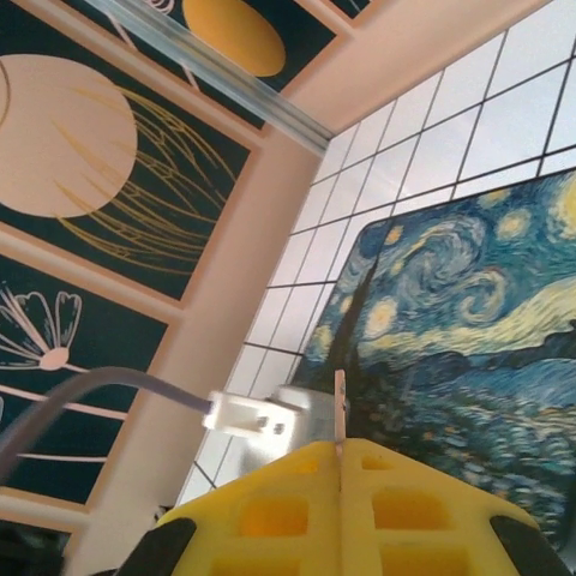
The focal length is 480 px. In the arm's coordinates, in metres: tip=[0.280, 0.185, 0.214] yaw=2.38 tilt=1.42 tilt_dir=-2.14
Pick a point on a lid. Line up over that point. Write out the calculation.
Lid: pixel (509, 336)
Where the gripper would land: right of the picture
Gap right in the picture ≈ -0.009 m
Gap up in the picture ≈ 0.108 m
Picture right, in the arm's axes = (cos(yaw), sin(yaw)) = (cos(2.38), sin(2.38)) = (-0.724, 0.690)
Picture up, in the arm's axes = (-sin(yaw), cos(yaw)) = (-0.690, -0.724)
Move = gap right · picture right + gap up · picture up = -0.009 · (-0.724, 0.690) + 0.108 · (-0.690, -0.724) = (-0.068, -0.084) m
New position = tip + move = (0.280, 0.185) + (-0.068, -0.084) = (0.212, 0.101) m
Length of the move = √((-0.068)² + (-0.084)²) = 0.108 m
Lined up already (within 0.02 m)? 0.108 ≥ 0.02, so no
